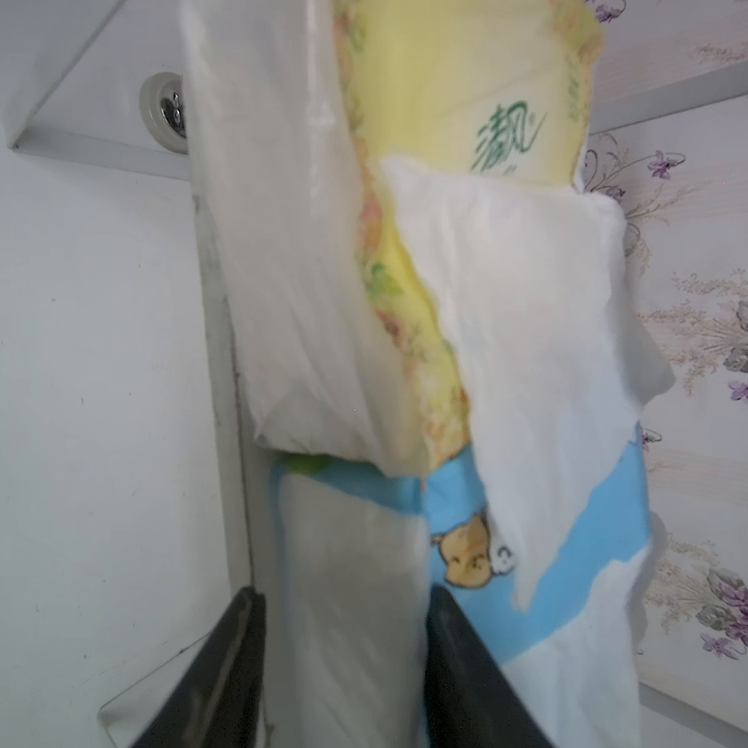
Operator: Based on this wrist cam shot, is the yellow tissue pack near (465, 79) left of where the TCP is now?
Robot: no
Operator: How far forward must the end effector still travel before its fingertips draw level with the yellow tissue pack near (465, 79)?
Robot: The yellow tissue pack near (465, 79) is 0.047 metres ahead.
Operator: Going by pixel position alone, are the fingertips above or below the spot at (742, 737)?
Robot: In the shot, the fingertips are above the spot at (742, 737).
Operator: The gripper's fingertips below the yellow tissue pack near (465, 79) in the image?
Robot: Yes.
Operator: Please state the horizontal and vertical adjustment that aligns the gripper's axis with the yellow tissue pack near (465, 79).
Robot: To line the gripper up with the yellow tissue pack near (465, 79) in its own frame, it should move 0.028 metres to the right and 0.100 metres up.
